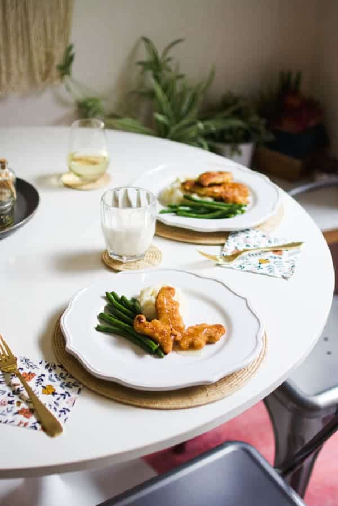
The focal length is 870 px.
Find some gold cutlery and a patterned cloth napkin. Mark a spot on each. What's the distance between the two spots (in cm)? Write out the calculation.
Gold cutlery: at (249, 250), depth ≈ 142.5 cm
Patterned cloth napkin: at (261, 258), depth ≈ 141.3 cm
Offset in the image plane ≈ 2.2 cm
Depth offset = 142.5 − 141.3 = 1.2 cm
Total distance = √(offset in the image plane² + depth offset²) = √(2.2² + 1.2²) = 2.5 cm
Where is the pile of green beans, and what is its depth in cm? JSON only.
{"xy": [204, 208], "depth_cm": 152.3}
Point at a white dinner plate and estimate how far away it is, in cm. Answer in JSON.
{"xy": [172, 365], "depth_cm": 115.5}
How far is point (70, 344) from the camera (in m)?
1.171
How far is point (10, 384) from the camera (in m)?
1.145
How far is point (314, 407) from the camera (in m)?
1.506
